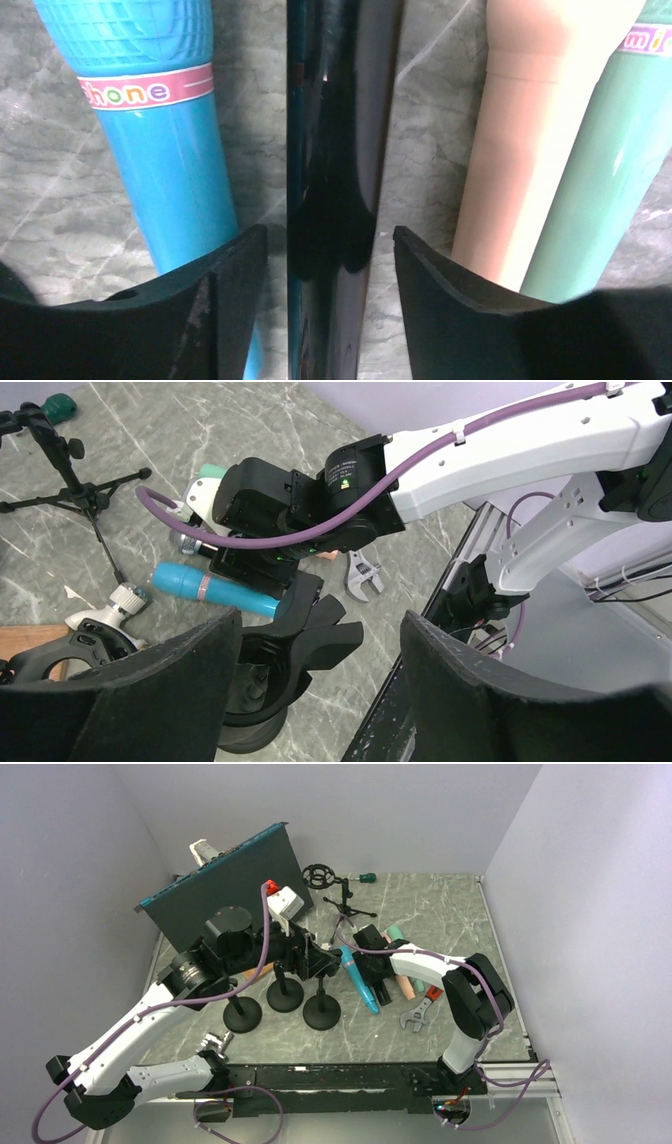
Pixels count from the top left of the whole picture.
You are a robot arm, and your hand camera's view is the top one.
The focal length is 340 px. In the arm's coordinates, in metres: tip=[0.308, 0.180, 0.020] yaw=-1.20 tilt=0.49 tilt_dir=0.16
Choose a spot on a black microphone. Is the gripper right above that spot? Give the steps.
Black microphone: at (340, 159)
Spot straight below the gripper: (328, 231)
Offset right in the image ~ 0.004 m
Offset up in the image ~ 0.036 m
Image right, in the arm's axes = (cos(yaw), sin(yaw)) = (cos(-1.20), sin(-1.20)) = (0.362, -0.932)
Image up, in the arm's axes = (-sin(yaw), cos(yaw)) = (0.932, 0.362)
Move = offset right * image right + offset up * image up = 0.004 * (0.362, -0.932) + 0.036 * (0.932, 0.362) = (0.035, 0.009) m
New position = tip + move = (0.308, 0.180) + (0.035, 0.009) = (0.343, 0.189) m
Length of the move = sqrt(0.035**2 + 0.009**2) = 0.036 m
Lined up (within 0.02 m)? 0.036 >= 0.02, so no
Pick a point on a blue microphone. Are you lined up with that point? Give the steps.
Blue microphone: at (159, 120)
Spot straight below the gripper: (328, 231)
Offset right in the image ~ -0.050 m
Offset up in the image ~ 0.055 m
Image right, in the arm's axes = (cos(yaw), sin(yaw)) = (cos(-1.20), sin(-1.20)) = (0.362, -0.932)
Image up, in the arm's axes = (-sin(yaw), cos(yaw)) = (0.932, 0.362)
Move = offset right * image right + offset up * image up = -0.050 * (0.362, -0.932) + 0.055 * (0.932, 0.362) = (0.033, 0.067) m
New position = tip + move = (0.308, 0.180) + (0.033, 0.067) = (0.341, 0.247) m
Length of the move = sqrt(0.033**2 + 0.067**2) = 0.075 m
Lined up (within 0.02 m)? 0.075 >= 0.02, so no
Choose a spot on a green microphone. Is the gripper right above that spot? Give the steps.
Green microphone: at (610, 159)
Spot straight below the gripper: (328, 231)
Offset right in the image ~ 0.110 m
Offset up in the image ~ 0.034 m
Image right, in the arm's axes = (cos(yaw), sin(yaw)) = (cos(-1.20), sin(-1.20)) = (0.362, -0.932)
Image up, in the arm's axes = (-sin(yaw), cos(yaw)) = (0.932, 0.362)
Move = offset right * image right + offset up * image up = 0.110 * (0.362, -0.932) + 0.034 * (0.932, 0.362) = (0.072, -0.090) m
New position = tip + move = (0.308, 0.180) + (0.072, -0.090) = (0.380, 0.090) m
Length of the move = sqrt(0.072**2 + (-0.090)**2) = 0.115 m
Lined up (within 0.02 m)? 0.115 >= 0.02, so no
